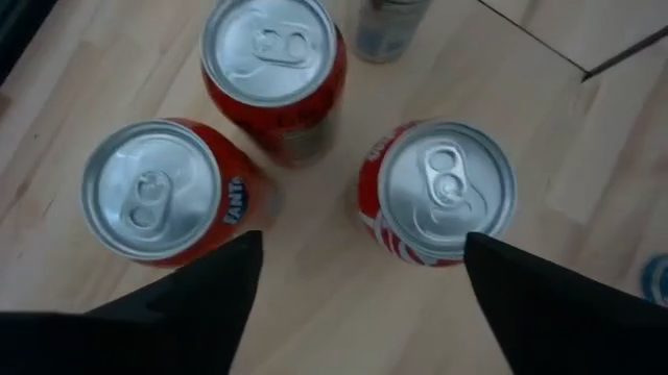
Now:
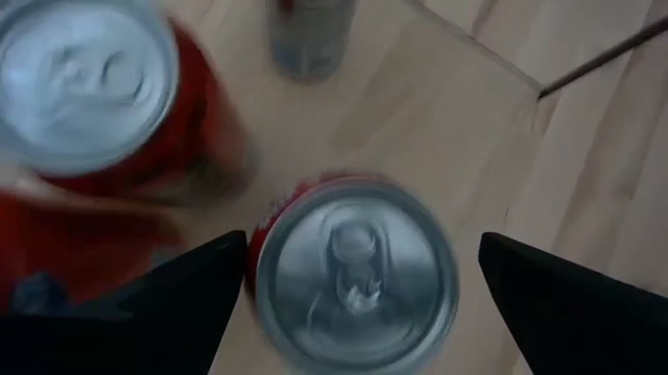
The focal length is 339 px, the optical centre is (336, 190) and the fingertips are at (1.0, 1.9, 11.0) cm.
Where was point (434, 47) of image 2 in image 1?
[491, 37]
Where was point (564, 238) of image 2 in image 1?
[605, 204]
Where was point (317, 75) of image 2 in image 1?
[389, 57]
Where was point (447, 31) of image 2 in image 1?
[502, 24]
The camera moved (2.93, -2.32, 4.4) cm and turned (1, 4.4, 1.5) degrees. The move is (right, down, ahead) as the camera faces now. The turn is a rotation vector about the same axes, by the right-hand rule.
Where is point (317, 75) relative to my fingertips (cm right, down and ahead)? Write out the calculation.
In image 1: (389, 57)
Lens distortion: small
Without the rotation = (389, 57) rotated by (-1, -4.4, -1.5) degrees = (359, 64)
Disparity in x = 359 - 317 = 42 px
Pixels from centre = 359 - 336 = 23 px
Depth = (focal length * move right - pixels from centre * move ahead) / disparity = (339 * 2.93 - 23 * 4.4) / 42 = (993.27 - 101.2) / 42 = 892.07 / 42 = 21.2 cm
Right of the camera = (x - centre x) * depth / focal length = (317 - 336) * 21.2 / 339 = -1.2 cm
Down from the camera = (y - centre y) * depth / focal length = (75 - 190) * 21.2 / 339 = -7.2 cm
Offset = (right, down, depth) - fingertips = (-1.2, -7.2, 21.2) - (1.0, 1.9, 11.0) = (-2.2, -9.1, 10.2) cm
Would the fingertips close on that exact spot? no
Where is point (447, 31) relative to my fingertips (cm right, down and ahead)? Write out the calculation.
In image 1: (502, 24)
Lens distortion: small, but the parallax is too slight for a reliable depth
Depth by eye: about 22.8 cm
Right of the camera = (x - centre x) * depth / focal length = (447 - 336) * 22.8 / 339 = 7.5 cm
Down from the camera = (y - centre y) * depth / focal length = (31 - 190) * 22.8 / 339 = -10.7 cm
Offset = (right, down, depth) - fingertips = (7.5, -10.7, 22.8) - (1.0, 1.9, 11.0) = (6.5, -12.6, 11.8) cm
Would the fingertips close on that exact spot? no
